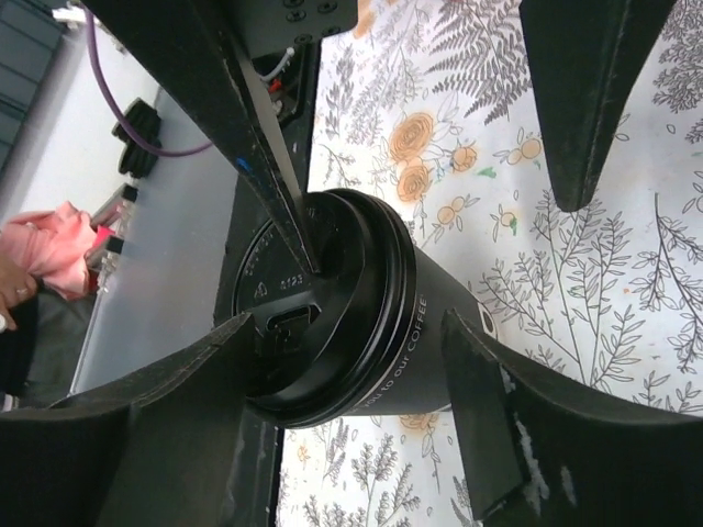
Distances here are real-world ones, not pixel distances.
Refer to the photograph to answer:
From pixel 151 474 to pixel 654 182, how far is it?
220 mm

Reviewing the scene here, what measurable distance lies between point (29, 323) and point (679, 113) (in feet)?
3.379

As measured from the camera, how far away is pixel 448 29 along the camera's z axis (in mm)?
325

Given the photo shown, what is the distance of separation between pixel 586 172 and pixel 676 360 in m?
0.091

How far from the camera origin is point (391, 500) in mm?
232

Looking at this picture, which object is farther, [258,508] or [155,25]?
[258,508]

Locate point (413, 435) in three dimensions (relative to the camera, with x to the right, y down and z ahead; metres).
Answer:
(0.034, 0.091, 0.235)

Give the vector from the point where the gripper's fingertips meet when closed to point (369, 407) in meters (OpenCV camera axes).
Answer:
(0.008, 0.029, 0.001)

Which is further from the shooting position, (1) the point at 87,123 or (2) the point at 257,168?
(1) the point at 87,123

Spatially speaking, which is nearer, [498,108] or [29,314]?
[498,108]

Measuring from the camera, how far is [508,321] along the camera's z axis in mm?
218

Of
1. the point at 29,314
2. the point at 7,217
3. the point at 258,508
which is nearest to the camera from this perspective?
the point at 258,508

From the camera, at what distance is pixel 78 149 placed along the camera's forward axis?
85.98 inches

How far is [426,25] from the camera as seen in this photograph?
1.134 ft

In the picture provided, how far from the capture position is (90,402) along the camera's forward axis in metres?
0.074

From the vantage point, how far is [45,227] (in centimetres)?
95.9

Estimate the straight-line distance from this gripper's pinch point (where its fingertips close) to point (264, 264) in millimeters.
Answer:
45

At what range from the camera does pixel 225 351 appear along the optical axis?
0.370ft

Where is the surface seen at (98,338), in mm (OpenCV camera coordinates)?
(-413, 115, 697)

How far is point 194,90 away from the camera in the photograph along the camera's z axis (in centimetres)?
9.8

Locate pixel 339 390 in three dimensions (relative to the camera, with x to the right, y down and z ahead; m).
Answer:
(-0.004, 0.037, 0.131)

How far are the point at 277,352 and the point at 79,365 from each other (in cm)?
73.2

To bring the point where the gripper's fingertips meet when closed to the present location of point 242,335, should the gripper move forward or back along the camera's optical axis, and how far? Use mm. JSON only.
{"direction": "back", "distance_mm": 20}

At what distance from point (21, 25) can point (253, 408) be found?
286.5 cm

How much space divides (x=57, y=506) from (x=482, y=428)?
8.3 cm

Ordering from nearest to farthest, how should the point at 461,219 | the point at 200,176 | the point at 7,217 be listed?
the point at 461,219 < the point at 200,176 < the point at 7,217

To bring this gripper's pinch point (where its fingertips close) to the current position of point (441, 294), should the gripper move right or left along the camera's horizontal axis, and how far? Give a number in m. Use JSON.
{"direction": "right", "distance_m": 0.035}
